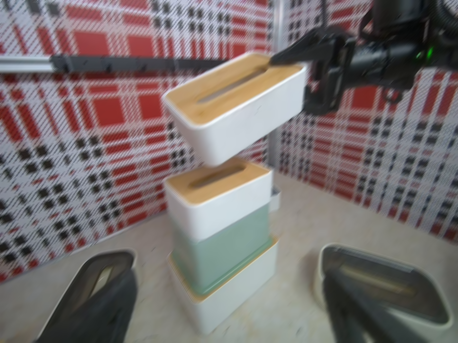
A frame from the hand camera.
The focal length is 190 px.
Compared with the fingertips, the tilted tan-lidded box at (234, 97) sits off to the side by 6 mm right.
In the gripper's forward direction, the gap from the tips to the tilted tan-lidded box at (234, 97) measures 189 mm.
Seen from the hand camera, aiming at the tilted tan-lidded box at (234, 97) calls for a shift up.
